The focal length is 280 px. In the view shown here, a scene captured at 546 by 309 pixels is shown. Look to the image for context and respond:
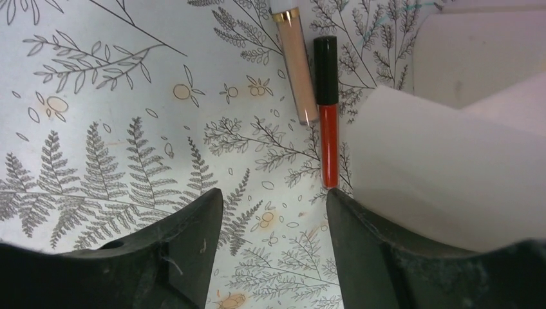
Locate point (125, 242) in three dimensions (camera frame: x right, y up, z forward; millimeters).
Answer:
(-42, -24, 78)

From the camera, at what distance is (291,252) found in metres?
0.229

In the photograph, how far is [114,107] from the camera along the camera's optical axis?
0.138m

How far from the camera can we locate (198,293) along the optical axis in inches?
4.01

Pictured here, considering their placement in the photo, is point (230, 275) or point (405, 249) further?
point (230, 275)

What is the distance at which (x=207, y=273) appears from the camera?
0.115 meters

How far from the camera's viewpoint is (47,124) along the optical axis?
13.0 cm

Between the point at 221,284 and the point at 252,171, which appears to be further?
the point at 221,284

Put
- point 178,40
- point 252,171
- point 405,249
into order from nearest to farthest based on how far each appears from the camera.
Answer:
point 405,249 < point 178,40 < point 252,171

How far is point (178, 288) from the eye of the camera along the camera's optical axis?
0.267 ft

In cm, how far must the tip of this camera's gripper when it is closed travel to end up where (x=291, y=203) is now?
6.2

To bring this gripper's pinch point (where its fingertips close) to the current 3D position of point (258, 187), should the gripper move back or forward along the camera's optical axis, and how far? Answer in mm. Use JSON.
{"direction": "forward", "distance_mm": 41}

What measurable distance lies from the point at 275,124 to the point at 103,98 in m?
0.093

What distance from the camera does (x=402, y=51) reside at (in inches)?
7.45

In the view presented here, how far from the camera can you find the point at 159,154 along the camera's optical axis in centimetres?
15.6

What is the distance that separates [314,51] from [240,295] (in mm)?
194

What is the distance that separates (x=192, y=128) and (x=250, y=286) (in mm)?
144

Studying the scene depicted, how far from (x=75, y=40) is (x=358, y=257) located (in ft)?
0.479

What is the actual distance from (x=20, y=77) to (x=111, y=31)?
0.140ft

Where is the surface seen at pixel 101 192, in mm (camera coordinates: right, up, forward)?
(-96, -19, 152)

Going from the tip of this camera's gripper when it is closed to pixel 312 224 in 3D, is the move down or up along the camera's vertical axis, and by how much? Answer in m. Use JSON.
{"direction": "down", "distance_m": 0.036}

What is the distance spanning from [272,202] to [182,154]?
0.240 ft

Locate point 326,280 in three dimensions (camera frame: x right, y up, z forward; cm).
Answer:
(4.8, -11.7, 26.4)

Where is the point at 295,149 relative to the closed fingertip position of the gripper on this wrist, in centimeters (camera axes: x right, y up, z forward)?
(1.4, 2.4, 4.0)

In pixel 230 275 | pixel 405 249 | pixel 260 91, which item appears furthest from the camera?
pixel 230 275

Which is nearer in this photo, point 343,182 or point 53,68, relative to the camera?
point 53,68

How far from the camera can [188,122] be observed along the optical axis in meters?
0.155
